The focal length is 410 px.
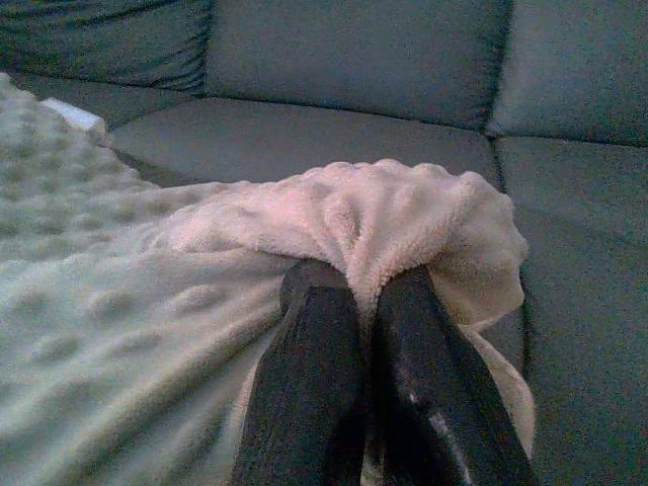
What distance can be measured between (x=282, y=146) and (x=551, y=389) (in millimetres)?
418

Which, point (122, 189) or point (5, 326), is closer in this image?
point (5, 326)

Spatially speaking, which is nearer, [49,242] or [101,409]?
[101,409]

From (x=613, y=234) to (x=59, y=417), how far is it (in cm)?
44.5

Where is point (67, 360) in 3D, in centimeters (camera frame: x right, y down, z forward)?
(-5.8, 2.8, 9.0)

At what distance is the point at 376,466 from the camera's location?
7.3 cm

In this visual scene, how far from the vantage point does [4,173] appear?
0.184 meters

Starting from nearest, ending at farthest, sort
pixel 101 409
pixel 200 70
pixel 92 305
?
pixel 101 409 < pixel 92 305 < pixel 200 70

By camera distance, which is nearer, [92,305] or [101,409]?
[101,409]

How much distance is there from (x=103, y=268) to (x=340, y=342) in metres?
0.081

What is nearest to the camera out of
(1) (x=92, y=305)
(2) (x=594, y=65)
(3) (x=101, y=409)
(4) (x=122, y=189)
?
(3) (x=101, y=409)

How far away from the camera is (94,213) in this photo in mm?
168

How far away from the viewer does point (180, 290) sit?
4.28 inches

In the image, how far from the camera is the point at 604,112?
0.593m

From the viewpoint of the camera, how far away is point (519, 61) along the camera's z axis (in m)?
0.620

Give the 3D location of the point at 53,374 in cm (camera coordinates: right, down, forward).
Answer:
(-5.9, 3.0, 8.7)

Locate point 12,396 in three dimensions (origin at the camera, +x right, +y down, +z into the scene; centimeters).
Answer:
(-6.3, 3.2, 8.2)

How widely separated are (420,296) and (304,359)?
24mm

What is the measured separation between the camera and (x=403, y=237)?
0.092 meters

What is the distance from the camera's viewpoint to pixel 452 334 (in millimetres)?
67

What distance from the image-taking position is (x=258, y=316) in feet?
0.327

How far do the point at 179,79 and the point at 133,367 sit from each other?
0.836 m
